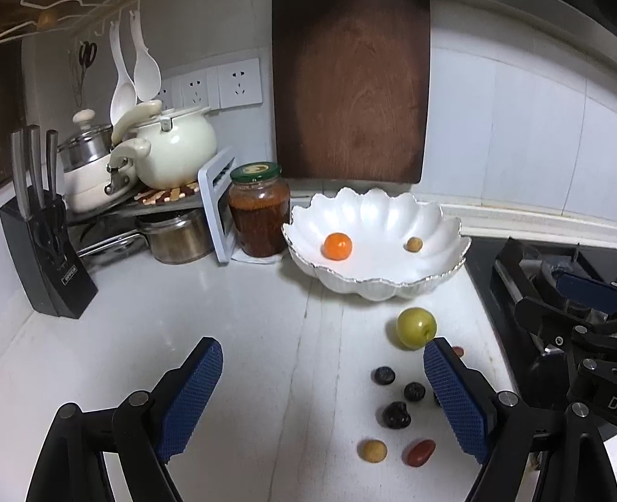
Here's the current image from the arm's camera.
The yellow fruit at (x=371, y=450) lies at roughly 19.7cm from the camera.
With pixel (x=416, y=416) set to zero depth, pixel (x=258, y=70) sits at 20.3cm.
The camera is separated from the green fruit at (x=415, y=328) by 28.7cm.
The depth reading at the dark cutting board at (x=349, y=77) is 41.0cm.
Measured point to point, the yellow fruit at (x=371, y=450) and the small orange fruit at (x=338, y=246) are 29.7cm apart.
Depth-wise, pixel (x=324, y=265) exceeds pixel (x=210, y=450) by 22.1cm.
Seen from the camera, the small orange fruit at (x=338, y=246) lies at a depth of 43.5cm.
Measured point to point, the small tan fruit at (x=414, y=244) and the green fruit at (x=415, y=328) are 19.5cm apart.
